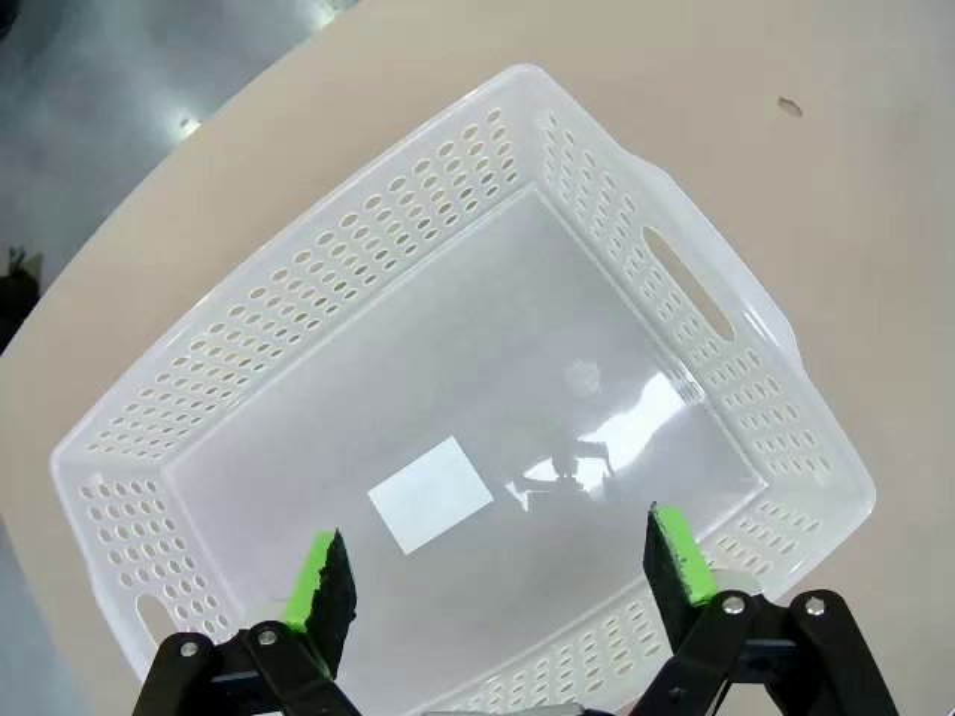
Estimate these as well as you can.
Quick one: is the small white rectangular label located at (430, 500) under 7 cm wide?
yes
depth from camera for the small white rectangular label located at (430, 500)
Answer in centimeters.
Roughly 24.5 cm.
